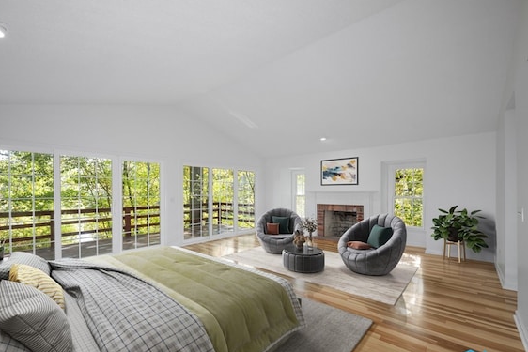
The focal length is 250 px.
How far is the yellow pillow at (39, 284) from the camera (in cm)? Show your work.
Edges: (9, 269), (65, 299)
Physical size ≈ 40.7 cm
Apparent size = √((65 − 9)² + (299 − 269)²) = 64 px
Distance = focal length × physical size / apparent size = 250 × 40.7 / 64 = 159.0 cm
